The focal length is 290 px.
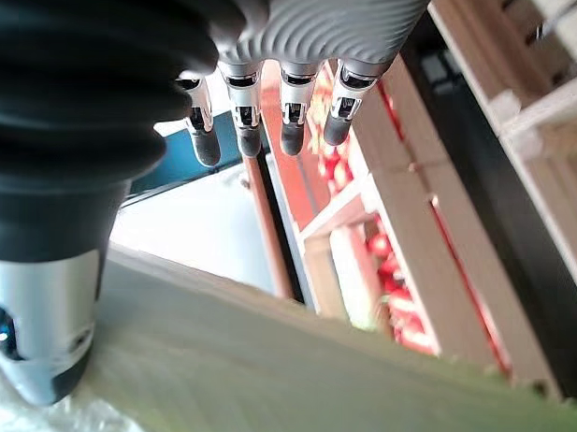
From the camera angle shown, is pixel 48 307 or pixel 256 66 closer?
pixel 48 307

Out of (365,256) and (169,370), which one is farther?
(365,256)

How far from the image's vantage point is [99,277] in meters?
0.069

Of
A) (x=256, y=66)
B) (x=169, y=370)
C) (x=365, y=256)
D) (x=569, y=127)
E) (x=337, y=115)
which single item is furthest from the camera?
(x=365, y=256)

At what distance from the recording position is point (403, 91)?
0.491 meters

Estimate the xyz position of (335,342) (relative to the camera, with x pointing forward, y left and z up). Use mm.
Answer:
(104, -17, -45)

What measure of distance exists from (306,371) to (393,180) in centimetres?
37.3

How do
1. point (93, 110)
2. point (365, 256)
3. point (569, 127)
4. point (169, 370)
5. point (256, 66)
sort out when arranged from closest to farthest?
point (93, 110) → point (169, 370) → point (256, 66) → point (569, 127) → point (365, 256)

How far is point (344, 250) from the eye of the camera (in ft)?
2.272

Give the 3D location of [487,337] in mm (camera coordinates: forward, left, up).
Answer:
(374, -247, -151)

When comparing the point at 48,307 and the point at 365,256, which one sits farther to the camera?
the point at 365,256

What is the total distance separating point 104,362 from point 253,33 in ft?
0.315

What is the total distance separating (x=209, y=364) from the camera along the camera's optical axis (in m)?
0.089

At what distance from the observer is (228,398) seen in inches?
3.43

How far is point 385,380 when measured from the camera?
102 millimetres

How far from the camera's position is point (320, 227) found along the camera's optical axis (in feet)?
2.224

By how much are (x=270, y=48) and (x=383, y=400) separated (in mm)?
117

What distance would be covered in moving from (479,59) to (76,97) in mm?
582

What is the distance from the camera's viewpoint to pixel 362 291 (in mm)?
651

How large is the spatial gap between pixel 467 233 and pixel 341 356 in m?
0.392

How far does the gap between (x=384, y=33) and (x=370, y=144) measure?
371mm

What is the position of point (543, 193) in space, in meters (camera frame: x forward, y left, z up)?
(0.403, -0.332, 0.029)

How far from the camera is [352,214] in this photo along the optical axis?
584mm
